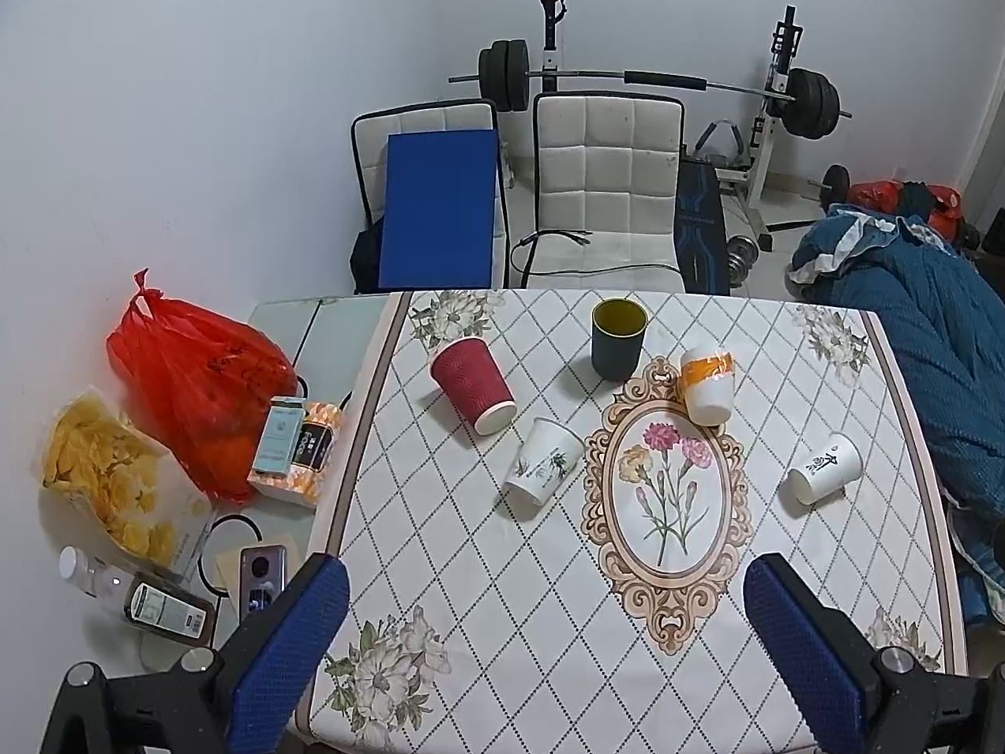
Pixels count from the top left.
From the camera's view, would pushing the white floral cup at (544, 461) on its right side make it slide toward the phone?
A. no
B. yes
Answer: B
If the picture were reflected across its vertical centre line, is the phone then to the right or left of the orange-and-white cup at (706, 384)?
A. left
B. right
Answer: B
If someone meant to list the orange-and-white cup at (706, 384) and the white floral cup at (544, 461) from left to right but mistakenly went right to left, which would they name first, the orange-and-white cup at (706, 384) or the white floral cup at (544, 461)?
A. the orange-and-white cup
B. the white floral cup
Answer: A
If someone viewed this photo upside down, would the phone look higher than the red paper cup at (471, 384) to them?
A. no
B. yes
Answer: B
